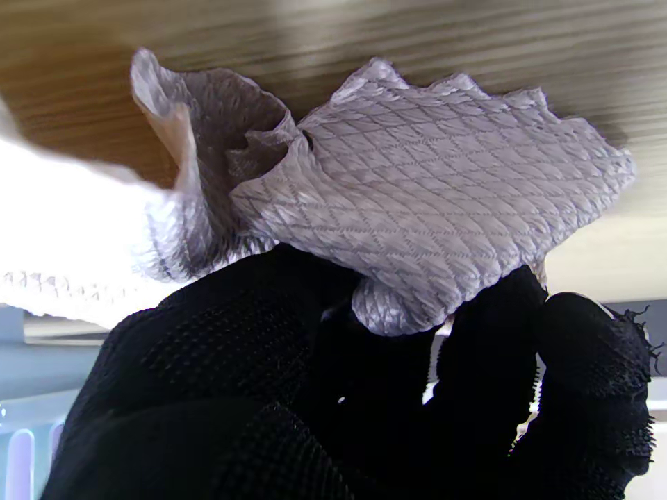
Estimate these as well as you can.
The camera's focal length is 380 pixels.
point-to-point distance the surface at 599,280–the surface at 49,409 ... 14 inches
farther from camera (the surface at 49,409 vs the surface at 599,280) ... The surface at 599,280
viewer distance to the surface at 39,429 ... 7 inches
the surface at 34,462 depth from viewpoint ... 7 inches
